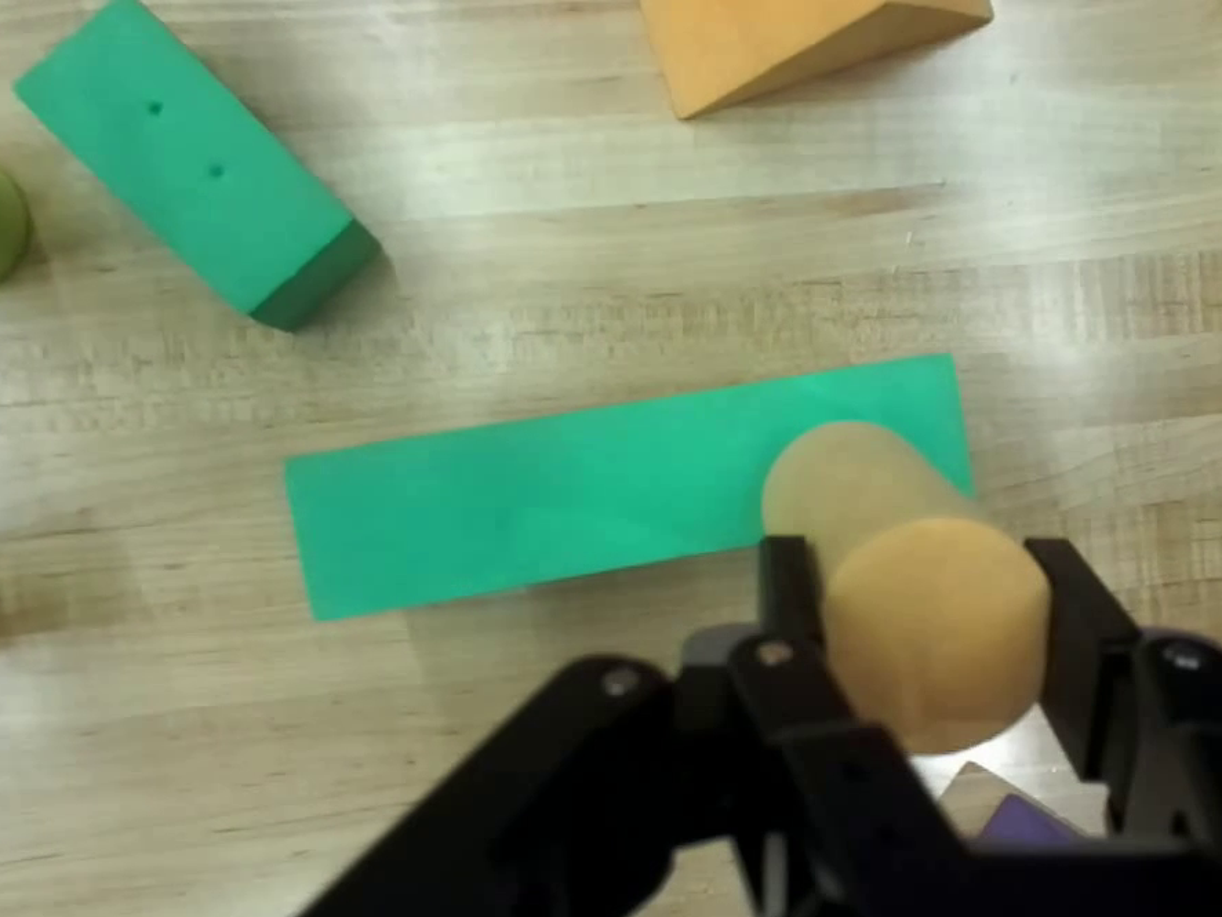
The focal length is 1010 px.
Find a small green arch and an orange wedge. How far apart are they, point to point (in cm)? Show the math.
Small green arch: pixel (195, 159), depth ≈ 24.6 cm
Orange wedge: pixel (807, 43), depth ≈ 26.6 cm
Difference across the image ≈ 15.5 cm
Depth difference = 26.6 - 24.6 = 2.0 cm
Distance = √(difference across the image² + depth difference²) = √(15.5² + 2.0²) = 15.6 cm
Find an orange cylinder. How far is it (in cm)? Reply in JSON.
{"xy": [938, 635], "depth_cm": 14.9}
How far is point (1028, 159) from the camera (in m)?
0.31
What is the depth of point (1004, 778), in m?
0.32
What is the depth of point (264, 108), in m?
0.28
